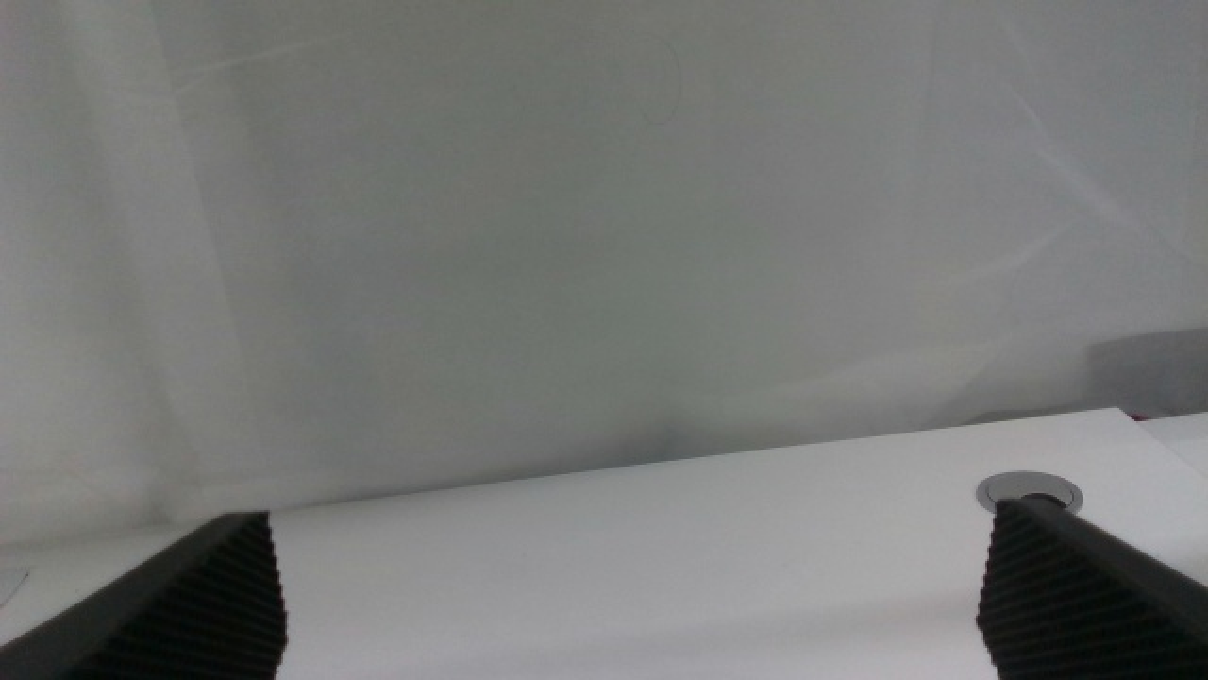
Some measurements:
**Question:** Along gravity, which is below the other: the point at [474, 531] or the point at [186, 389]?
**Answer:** The point at [474, 531]

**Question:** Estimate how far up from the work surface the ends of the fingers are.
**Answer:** 22.1 cm

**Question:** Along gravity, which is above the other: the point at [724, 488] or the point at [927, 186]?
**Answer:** The point at [927, 186]

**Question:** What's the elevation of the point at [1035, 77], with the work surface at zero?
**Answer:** 22.7 cm

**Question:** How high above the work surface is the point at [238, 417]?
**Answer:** 7.7 cm

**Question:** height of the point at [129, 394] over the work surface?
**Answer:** 10.6 cm

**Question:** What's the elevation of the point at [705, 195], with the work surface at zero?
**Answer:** 18.4 cm

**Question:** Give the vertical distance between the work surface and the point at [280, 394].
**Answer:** 9.0 cm

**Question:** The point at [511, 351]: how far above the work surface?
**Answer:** 9.5 cm

